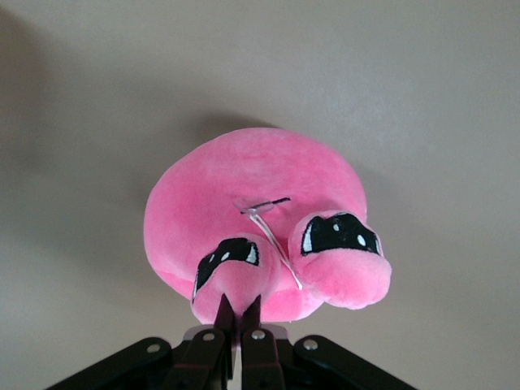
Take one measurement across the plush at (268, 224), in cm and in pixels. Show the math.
True size ≈ 17.5 cm
Edges: (145, 246), (365, 207)
Apparent size = √((365 - 145)² + (246 - 207)²) = 223 px
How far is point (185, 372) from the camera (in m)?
0.09
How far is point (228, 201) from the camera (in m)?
0.23
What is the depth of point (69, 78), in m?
0.36
